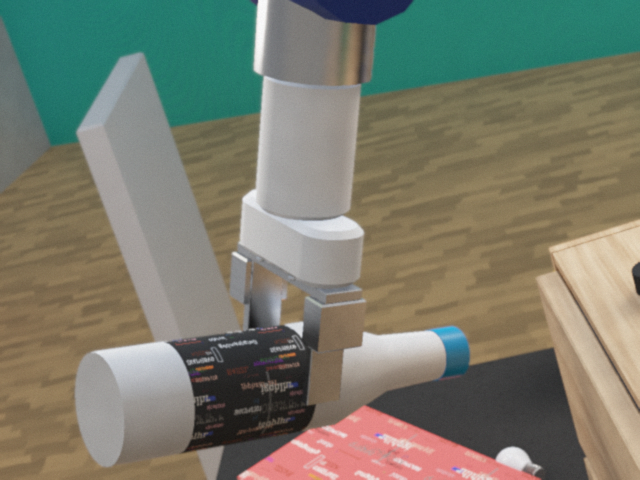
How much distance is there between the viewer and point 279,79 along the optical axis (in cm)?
82.5

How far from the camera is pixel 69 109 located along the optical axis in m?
5.25

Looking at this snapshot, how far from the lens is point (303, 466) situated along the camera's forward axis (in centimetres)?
130.8

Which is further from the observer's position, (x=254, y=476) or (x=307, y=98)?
(x=254, y=476)

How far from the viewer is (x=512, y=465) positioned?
1259 millimetres

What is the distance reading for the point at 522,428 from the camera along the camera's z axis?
134.3 cm

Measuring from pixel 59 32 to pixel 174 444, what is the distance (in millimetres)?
4416

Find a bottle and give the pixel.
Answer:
[239, 388]

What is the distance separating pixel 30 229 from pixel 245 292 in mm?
3856

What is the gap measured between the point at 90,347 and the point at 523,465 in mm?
2658

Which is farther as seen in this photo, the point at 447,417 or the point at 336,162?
the point at 447,417

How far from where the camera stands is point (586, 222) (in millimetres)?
3650

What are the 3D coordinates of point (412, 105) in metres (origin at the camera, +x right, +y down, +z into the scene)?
(0.268, -0.389, 4.685)

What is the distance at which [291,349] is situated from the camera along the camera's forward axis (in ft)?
2.87

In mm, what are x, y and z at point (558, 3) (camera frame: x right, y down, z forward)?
(670, -665, 4549)

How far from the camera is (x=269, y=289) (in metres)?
0.91

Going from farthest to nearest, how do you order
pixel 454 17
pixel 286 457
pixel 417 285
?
pixel 454 17 → pixel 417 285 → pixel 286 457

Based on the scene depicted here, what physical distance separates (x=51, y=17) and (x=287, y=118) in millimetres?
4400
